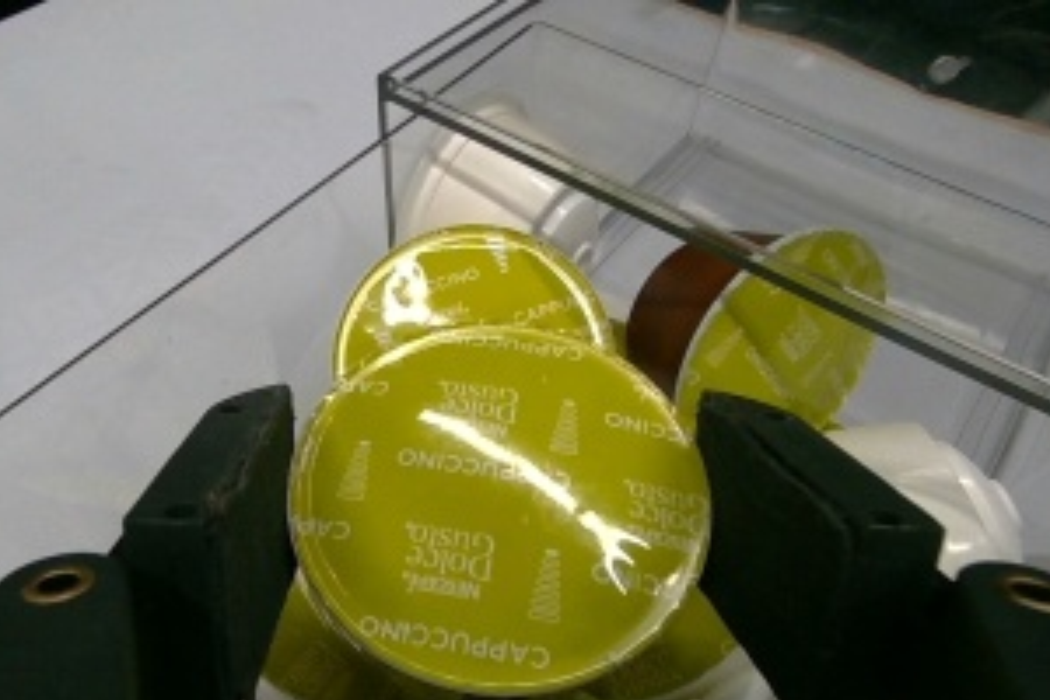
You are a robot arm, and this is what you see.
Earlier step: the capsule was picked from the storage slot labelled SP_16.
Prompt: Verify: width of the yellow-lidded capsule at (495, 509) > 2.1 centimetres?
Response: Yes

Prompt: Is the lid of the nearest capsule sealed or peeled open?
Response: Sealed

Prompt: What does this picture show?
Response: It shows a gripper at a round coffee capsule with a yellow-green lid, with more capsules and a clear box behind it.

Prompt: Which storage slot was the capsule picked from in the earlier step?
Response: SP_16

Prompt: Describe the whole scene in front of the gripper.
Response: Two dark gripper fingers are on either side of a round coffee capsule with a shiny yellow-green lid. More capsules, some white and one brown with a yellow-green lid, lie behind and around it near a clear plastic box. The surface around them is pale, and there is something dark in the top right corner.

